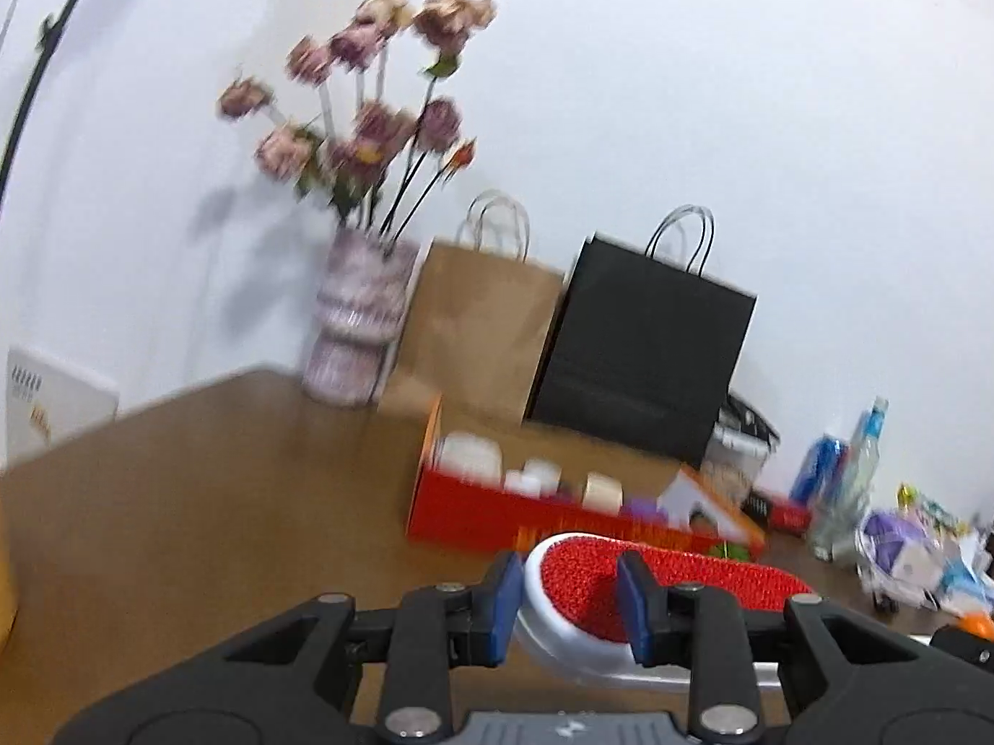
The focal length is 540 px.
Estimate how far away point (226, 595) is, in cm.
26.6
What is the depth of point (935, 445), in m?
0.92
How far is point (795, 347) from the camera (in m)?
0.85
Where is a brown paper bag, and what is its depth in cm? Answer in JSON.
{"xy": [481, 313], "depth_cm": 73.6}
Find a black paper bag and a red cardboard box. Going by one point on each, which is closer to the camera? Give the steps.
Black paper bag: pixel (641, 355), depth ≈ 72.2 cm
Red cardboard box: pixel (452, 512), depth ≈ 41.4 cm
Comparison: 41.4 < 72.2
Answer: red cardboard box
